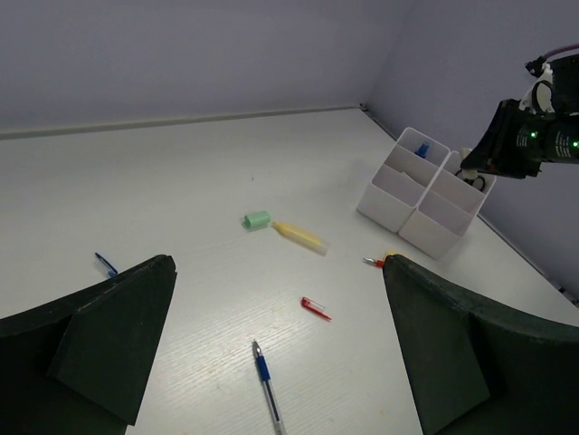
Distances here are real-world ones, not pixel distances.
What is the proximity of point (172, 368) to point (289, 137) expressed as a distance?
55.3 cm

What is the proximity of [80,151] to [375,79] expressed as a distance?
31.03 inches

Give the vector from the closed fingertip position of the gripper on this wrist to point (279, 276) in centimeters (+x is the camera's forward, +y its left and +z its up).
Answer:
(38.3, 1.4, -6.5)

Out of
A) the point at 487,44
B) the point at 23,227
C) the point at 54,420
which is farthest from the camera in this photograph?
the point at 487,44

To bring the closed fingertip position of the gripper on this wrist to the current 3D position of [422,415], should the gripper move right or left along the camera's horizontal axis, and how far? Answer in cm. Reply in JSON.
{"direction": "right", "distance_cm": 4.7}

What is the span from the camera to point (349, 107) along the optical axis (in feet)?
3.346

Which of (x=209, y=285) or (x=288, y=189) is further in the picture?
(x=288, y=189)

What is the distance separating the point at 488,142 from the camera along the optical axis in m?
0.512

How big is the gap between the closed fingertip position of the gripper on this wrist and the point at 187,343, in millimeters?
330

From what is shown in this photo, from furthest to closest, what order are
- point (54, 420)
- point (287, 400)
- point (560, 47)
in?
point (560, 47), point (287, 400), point (54, 420)

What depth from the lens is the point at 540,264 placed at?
0.771m

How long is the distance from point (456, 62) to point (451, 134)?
16.6 cm

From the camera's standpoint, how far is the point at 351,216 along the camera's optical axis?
67.6cm

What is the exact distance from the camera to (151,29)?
0.608 metres

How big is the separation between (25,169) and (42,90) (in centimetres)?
14.9

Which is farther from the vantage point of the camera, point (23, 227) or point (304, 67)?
point (304, 67)

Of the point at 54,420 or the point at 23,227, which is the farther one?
the point at 23,227

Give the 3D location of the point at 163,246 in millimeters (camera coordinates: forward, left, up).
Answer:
(512, 187, -34)

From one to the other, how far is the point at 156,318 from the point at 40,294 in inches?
15.00

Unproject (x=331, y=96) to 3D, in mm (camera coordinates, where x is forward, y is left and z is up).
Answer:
(972, -109, 347)

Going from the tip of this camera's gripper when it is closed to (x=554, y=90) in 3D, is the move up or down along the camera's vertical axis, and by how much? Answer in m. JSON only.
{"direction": "up", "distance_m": 0.166}

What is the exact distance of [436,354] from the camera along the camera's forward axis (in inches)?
3.86

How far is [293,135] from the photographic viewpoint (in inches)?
31.99

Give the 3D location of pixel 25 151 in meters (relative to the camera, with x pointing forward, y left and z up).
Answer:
(0.561, 0.427, 0.113)

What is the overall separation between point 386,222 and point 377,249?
6.6 centimetres

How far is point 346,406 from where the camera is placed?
0.429m

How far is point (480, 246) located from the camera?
72.6cm
